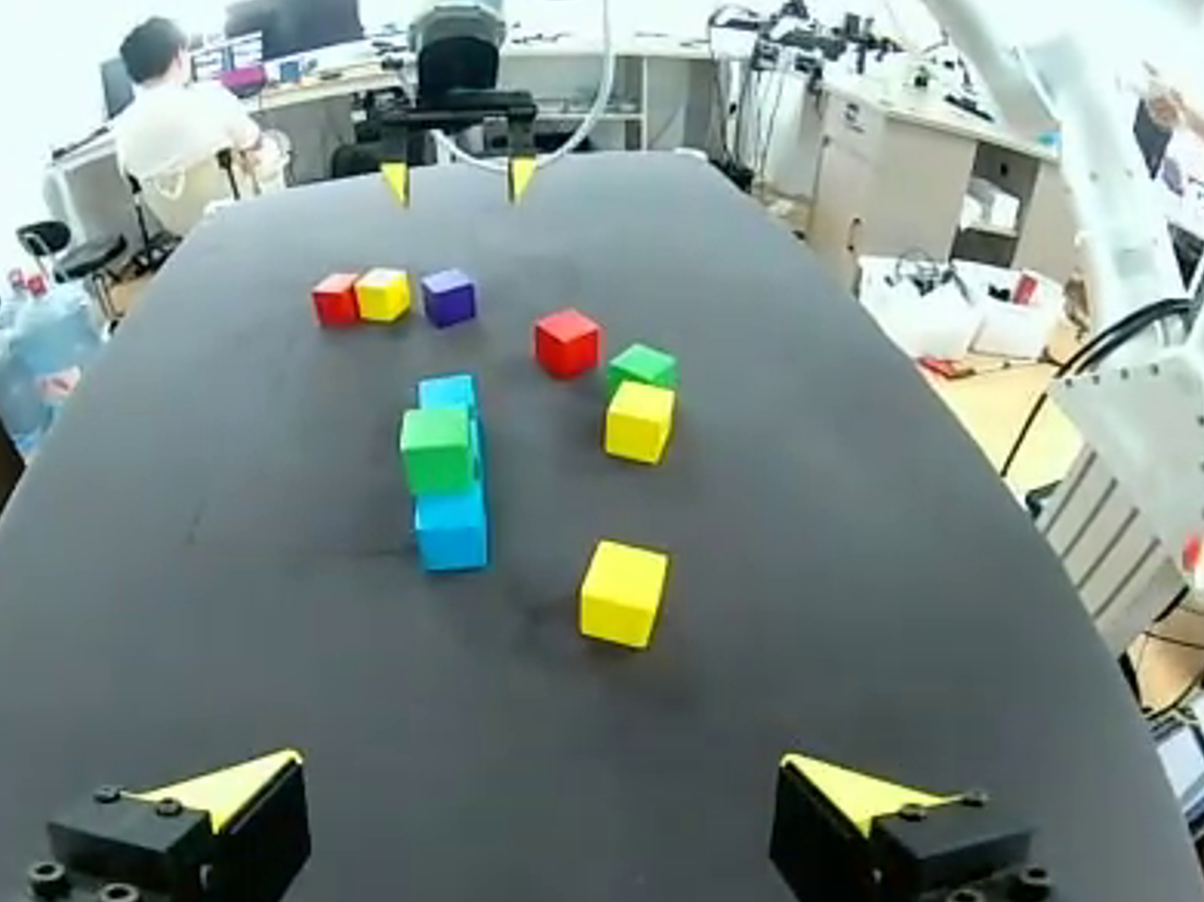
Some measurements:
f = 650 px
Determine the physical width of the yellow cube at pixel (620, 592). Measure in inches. 1.3 in
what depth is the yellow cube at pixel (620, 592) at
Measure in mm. 264 mm
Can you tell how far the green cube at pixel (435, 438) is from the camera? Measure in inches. 11.3 in
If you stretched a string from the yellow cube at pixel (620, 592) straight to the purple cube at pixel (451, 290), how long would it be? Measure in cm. 28.8 cm
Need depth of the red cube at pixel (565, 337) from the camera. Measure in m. 0.397 m
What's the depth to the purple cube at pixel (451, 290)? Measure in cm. 44.8 cm
